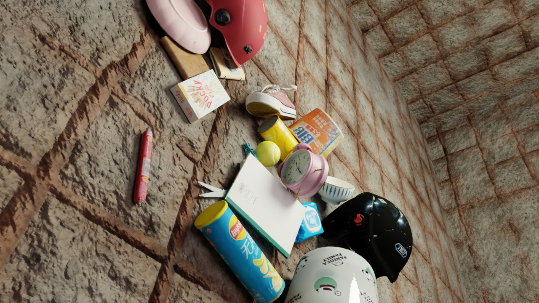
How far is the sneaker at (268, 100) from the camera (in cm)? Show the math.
Opposite edges: (245, 104), (294, 104)
Physical span across the view ≈ 13.4 cm
Apparent span = 294 − 245 = 49 px
Focal length ≈ 390 px
Distance = focal length × physical span ÷ apparent span = 390 × 13.4 ÷ 49 = 106.7 cm
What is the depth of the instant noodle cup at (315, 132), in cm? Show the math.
Opposite edges: (302, 117), (334, 149)
Physical span across the view ≈ 13.1 cm
Apparent span = √((334 − 302)² + (149 − 117)²) = 45 px
Distance = focal length × physical span ÷ apparent span = 390 × 13.1 ÷ 45 = 113.5 cm
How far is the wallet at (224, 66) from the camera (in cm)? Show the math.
Opposite edges: (211, 47), (238, 80)
Physical span across the view ≈ 11.2 cm
Apparent span = √((238 − 211)² + (80 − 47)²) = 43 px
Distance = focal length × physical span ÷ apparent span = 390 × 11.2 ÷ 43 = 101.6 cm
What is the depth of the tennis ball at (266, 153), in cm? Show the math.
Opposite edges: (255, 152), (280, 152)
Physical span across the view ≈ 6.4 cm
Apparent span = 280 − 255 = 25 px
Distance = focal length × physical span ÷ apparent span = 390 × 6.4 ÷ 25 = 99.8 cm
